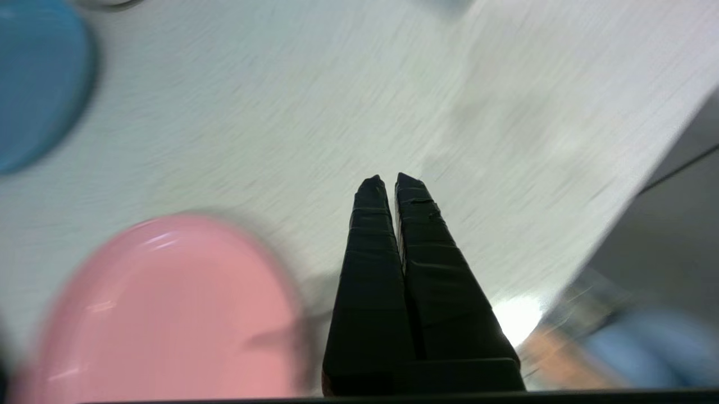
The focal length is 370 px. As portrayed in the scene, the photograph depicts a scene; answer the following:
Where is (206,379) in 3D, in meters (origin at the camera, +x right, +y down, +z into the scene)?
(-0.107, 0.121, 0.254)

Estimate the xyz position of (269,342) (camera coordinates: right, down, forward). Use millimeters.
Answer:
(-61, 93, 250)

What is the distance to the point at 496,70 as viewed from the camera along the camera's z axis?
0.250m

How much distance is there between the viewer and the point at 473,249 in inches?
8.97

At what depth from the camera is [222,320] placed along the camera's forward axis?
26.0 cm

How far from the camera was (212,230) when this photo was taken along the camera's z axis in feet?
0.893

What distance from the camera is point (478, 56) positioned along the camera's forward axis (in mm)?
257

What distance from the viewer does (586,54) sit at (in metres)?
0.233

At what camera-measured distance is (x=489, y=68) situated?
252 mm

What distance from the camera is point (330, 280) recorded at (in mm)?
255

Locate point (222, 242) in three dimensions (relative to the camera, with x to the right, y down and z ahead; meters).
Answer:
(-0.103, 0.027, 0.276)

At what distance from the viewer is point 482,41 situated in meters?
0.258
